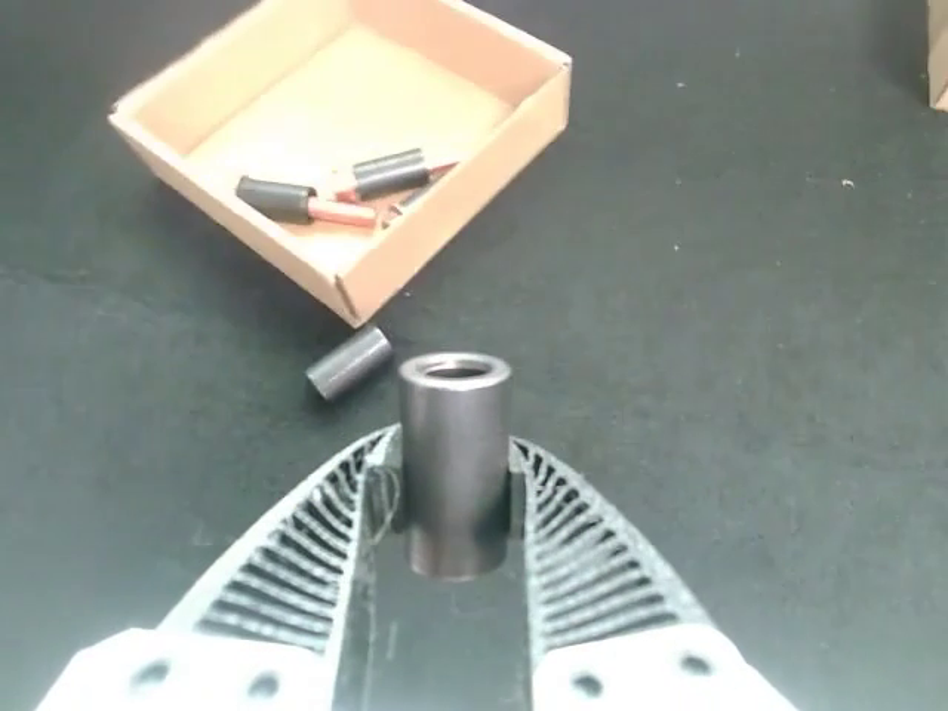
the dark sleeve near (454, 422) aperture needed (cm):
1.8
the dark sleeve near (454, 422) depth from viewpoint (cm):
11.0
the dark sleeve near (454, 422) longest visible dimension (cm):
4.0
